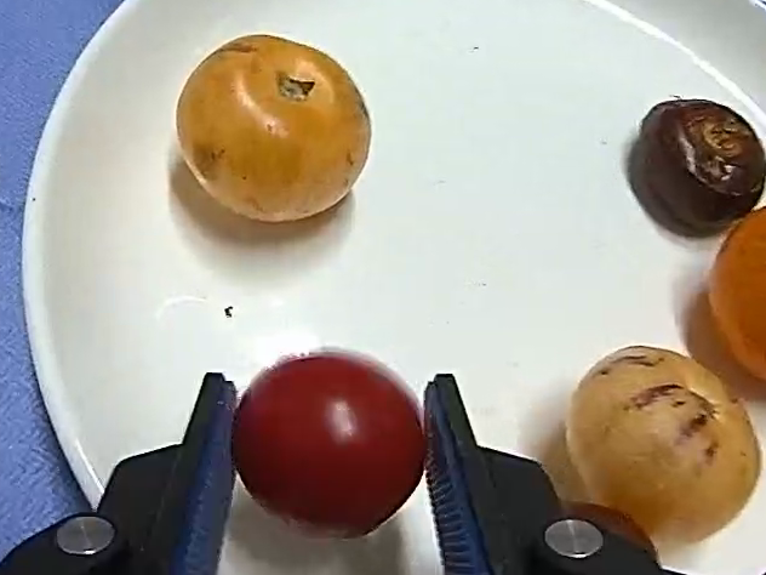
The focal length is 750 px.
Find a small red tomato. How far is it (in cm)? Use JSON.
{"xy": [325, 430], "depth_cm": 10.5}
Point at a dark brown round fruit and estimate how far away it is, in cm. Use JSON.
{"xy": [695, 155], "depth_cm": 18.8}
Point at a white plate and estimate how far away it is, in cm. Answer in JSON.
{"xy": [507, 35], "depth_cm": 23.8}
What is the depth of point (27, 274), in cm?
13.7
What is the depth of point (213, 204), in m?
0.185
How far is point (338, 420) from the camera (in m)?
0.106
